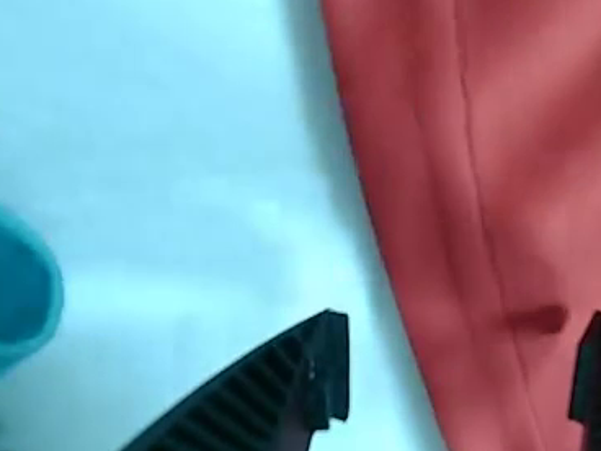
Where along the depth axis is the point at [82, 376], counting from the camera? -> 13.3 centimetres
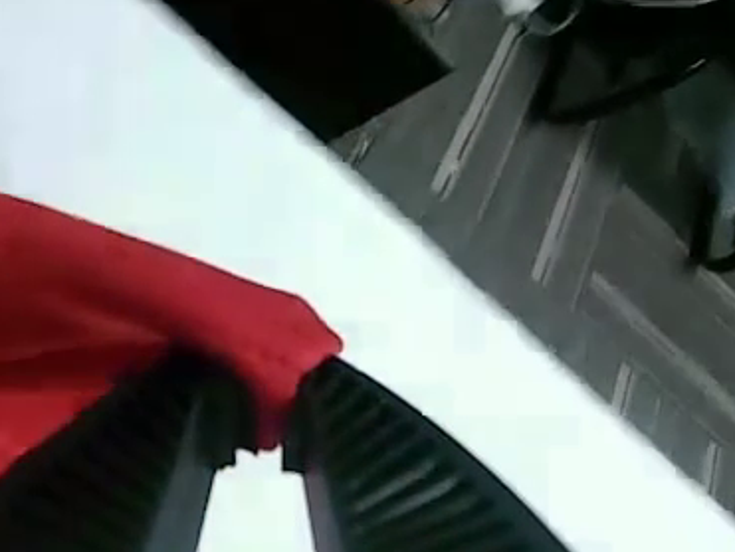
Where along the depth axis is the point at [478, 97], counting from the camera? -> 157.4 centimetres
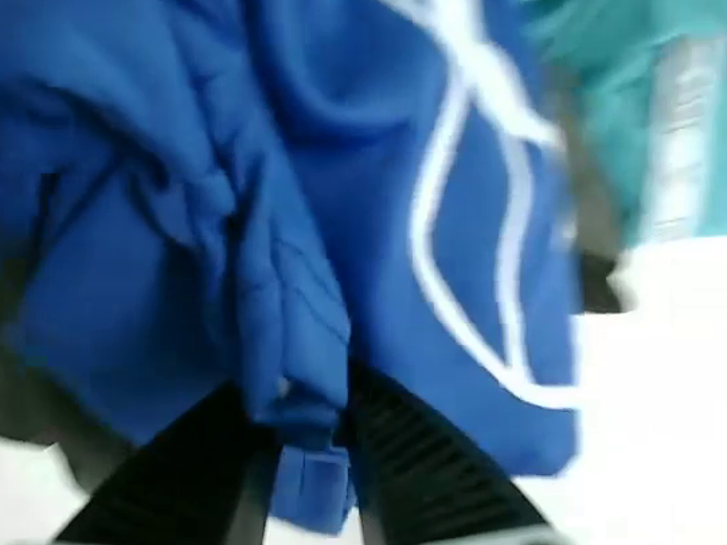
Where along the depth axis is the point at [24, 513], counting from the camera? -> 20.2 centimetres
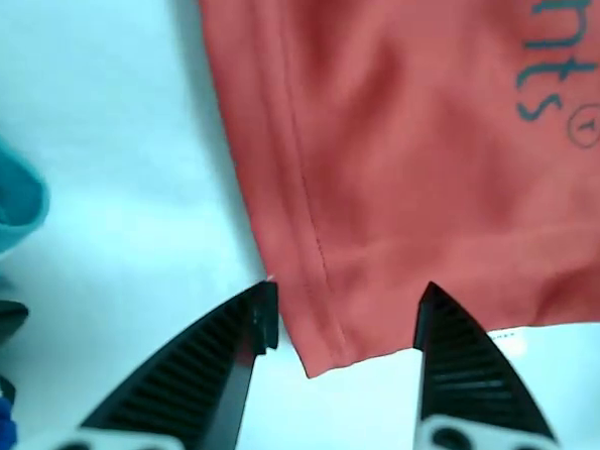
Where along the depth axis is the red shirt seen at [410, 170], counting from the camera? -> 13.4 centimetres
